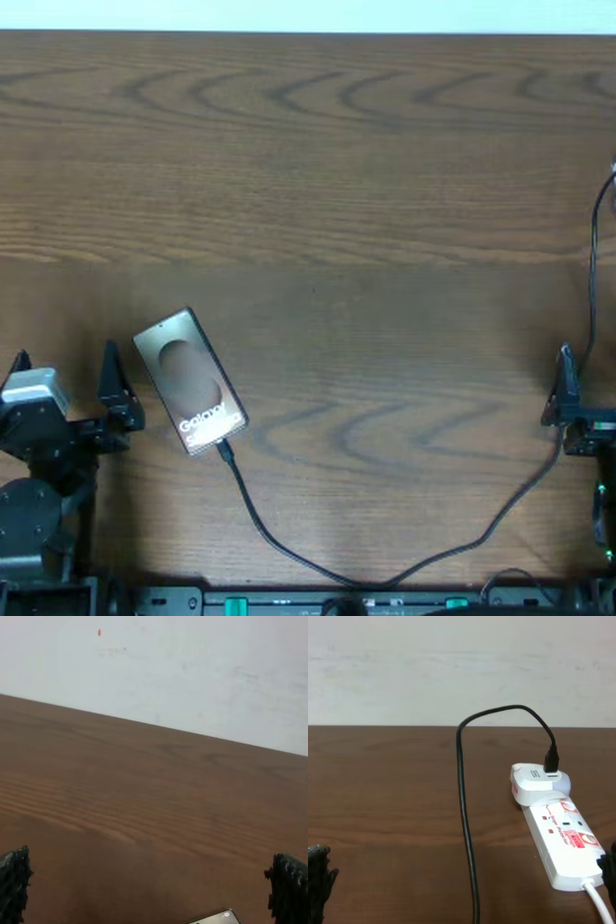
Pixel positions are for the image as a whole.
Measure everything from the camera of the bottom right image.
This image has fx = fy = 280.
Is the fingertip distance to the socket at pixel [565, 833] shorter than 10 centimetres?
no
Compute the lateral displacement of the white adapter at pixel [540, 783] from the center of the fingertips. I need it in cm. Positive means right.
9.5
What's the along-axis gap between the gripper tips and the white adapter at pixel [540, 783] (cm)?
22.7
